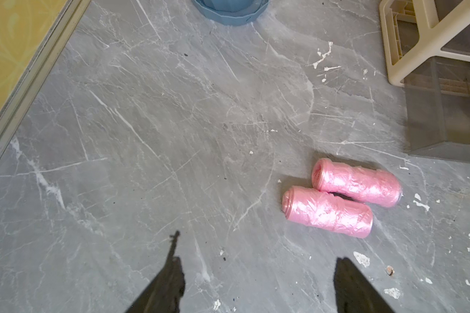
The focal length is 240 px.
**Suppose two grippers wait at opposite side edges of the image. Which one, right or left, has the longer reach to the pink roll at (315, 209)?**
Left.

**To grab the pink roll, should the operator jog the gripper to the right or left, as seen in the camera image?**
Right.

